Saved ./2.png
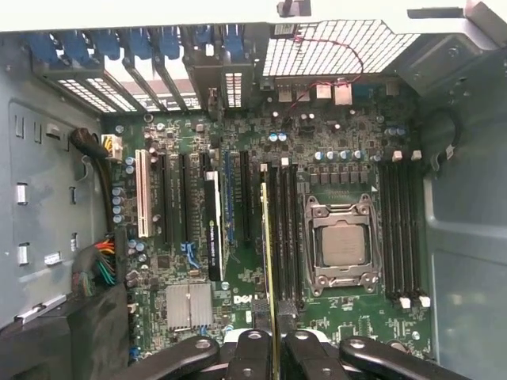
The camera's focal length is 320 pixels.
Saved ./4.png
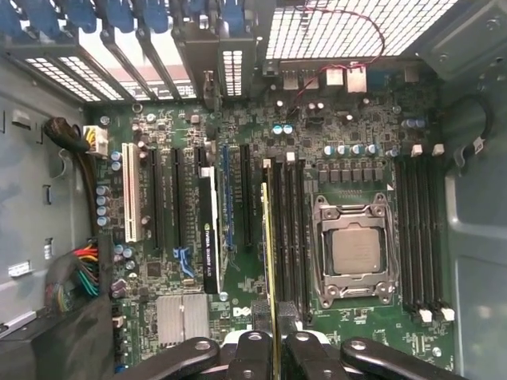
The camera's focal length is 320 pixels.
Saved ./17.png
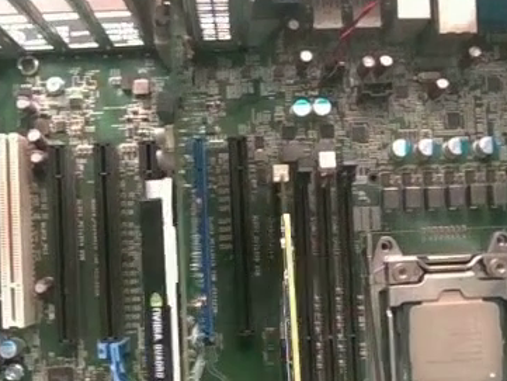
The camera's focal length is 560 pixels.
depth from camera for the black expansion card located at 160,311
The camera sees the black expansion card located at 160,311 at a depth of 0.188m.
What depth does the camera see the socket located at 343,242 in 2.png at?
The z-distance from the camera to the socket located at 343,242 in 2.png is 0.318m.
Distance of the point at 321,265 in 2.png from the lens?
The distance from the camera to the point at 321,265 in 2.png is 0.319m.
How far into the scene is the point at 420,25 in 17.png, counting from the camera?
Relative to the camera, the point at 420,25 in 17.png sits at a depth of 0.252m.
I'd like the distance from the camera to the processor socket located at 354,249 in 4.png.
The range from the camera to the processor socket located at 354,249 in 4.png is 0.284m.
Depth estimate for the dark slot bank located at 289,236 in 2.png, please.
The distance between the lens and the dark slot bank located at 289,236 in 2.png is 0.322m.
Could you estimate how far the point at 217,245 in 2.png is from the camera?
The image puts the point at 217,245 in 2.png at a depth of 0.250m.
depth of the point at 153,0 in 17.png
The point at 153,0 in 17.png has a depth from the camera of 0.205m.
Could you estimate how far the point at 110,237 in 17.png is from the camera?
In camera coordinates, the point at 110,237 in 17.png has a depth of 0.255m.
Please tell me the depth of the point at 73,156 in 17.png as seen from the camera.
The point at 73,156 in 17.png lies at roughly 0.260m from the camera.
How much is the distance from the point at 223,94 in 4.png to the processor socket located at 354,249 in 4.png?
The segment joining the point at 223,94 in 4.png and the processor socket located at 354,249 in 4.png has a length of 0.180m.
